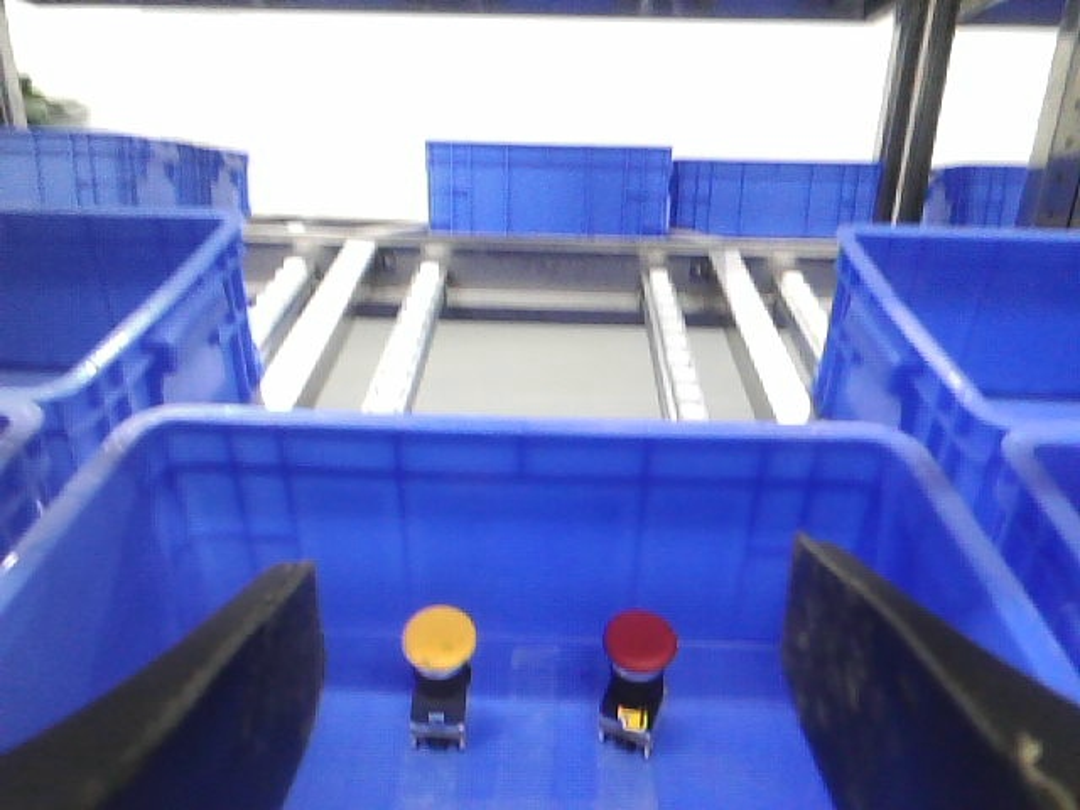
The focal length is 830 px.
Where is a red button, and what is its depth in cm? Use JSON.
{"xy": [638, 640], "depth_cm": 44.1}
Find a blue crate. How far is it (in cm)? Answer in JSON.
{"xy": [503, 189], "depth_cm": 147.0}
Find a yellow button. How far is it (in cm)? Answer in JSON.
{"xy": [441, 631], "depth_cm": 44.0}
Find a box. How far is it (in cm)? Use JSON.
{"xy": [729, 198], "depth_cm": 180.5}
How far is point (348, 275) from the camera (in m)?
1.025
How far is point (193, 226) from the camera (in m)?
0.745
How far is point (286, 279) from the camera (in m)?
1.048
